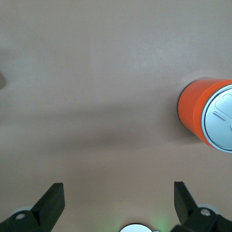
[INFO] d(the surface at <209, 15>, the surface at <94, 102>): 450 mm
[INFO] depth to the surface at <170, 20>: 555 mm
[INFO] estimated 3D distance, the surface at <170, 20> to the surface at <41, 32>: 403 mm
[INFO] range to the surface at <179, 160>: 644 mm
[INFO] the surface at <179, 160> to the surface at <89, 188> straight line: 345 mm
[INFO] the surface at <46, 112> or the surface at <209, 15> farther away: the surface at <46, 112>
